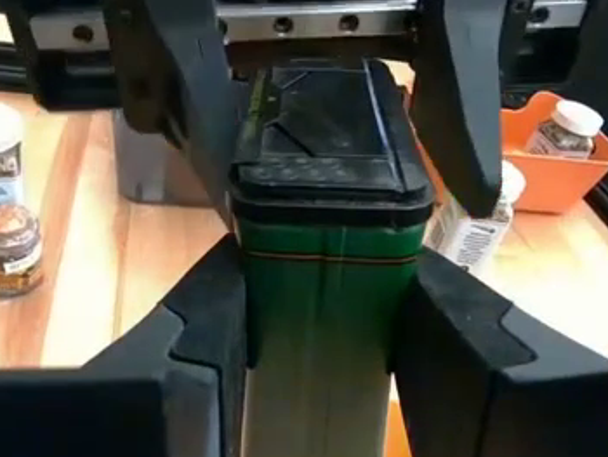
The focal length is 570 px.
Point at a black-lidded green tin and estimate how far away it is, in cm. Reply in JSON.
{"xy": [334, 193], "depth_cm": 8.1}
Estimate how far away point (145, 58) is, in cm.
15.9
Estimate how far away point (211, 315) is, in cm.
7.2
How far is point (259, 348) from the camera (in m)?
0.090
